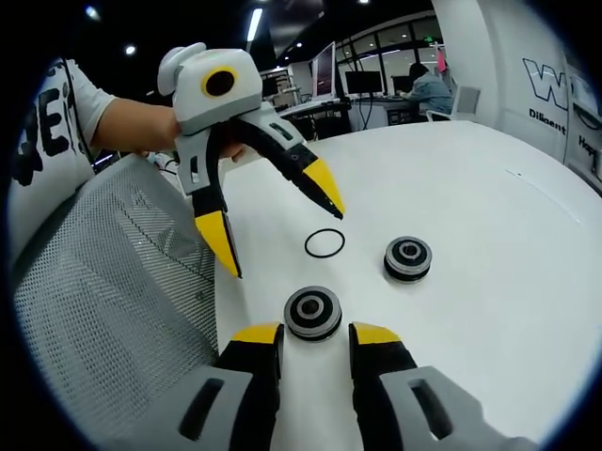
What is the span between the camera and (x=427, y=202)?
0.229 m

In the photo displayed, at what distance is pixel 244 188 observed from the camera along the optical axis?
0.388 meters

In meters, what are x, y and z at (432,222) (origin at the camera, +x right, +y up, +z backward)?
(0.140, 0.010, -0.199)

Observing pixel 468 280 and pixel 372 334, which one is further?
pixel 468 280

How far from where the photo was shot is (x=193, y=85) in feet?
0.316

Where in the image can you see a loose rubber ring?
[324,242]

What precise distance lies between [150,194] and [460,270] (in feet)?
1.212

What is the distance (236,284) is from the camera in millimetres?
191

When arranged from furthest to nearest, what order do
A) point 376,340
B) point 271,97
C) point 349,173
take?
point 271,97, point 349,173, point 376,340

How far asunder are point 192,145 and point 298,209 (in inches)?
6.68

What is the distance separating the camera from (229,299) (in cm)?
17.7

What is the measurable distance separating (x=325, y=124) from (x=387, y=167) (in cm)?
236.1

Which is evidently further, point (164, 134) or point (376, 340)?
point (164, 134)

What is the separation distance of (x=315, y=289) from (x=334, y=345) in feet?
0.147

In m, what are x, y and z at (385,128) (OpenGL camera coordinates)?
(0.256, 0.350, -0.581)

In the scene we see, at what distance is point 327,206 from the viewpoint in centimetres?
15.1

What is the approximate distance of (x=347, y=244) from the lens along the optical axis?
0.203 m

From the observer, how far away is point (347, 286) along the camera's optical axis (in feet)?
0.536
